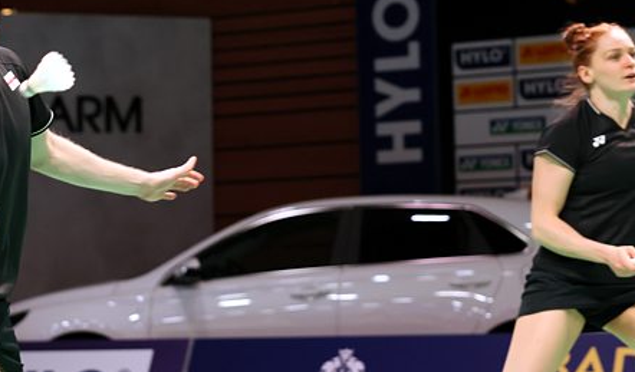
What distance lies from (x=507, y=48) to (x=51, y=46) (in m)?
4.33

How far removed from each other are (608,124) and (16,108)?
297 cm

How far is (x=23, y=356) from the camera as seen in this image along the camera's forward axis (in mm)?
12878

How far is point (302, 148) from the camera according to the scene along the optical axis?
54.0 ft

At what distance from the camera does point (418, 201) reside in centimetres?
1305

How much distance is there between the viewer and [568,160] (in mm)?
7014

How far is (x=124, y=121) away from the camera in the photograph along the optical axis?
1639cm

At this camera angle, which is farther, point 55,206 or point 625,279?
point 55,206

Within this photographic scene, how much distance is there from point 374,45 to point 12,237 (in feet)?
36.1

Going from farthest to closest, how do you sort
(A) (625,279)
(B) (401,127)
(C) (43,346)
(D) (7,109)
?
(B) (401,127), (C) (43,346), (A) (625,279), (D) (7,109)

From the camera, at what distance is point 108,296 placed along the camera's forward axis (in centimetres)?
1363

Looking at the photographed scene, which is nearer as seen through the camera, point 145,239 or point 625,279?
point 625,279

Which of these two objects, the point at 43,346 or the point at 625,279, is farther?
the point at 43,346

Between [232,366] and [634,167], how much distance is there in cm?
584

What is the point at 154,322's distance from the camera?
1338 centimetres

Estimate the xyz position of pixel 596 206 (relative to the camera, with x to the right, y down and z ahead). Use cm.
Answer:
(114, 8, 704)

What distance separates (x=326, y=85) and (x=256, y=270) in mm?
3541

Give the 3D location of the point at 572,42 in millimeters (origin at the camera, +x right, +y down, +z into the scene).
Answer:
(1073, -606, 7264)

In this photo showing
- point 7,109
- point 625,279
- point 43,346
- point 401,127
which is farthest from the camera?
point 401,127

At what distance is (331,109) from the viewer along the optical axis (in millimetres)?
16369

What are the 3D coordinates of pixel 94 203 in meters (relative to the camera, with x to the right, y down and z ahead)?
(-2.15, 0.17, 16.28)

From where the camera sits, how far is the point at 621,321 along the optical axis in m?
7.01

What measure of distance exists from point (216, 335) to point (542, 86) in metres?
3.88
